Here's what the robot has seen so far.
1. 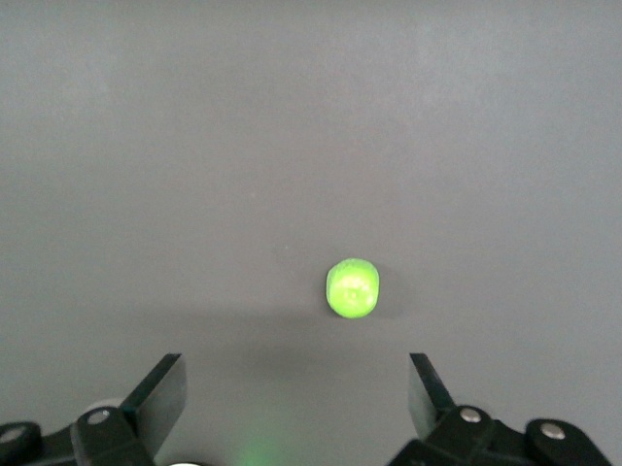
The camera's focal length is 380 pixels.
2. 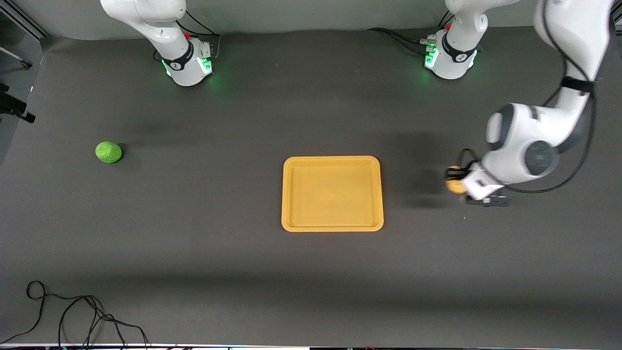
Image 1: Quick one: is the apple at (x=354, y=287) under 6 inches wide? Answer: yes
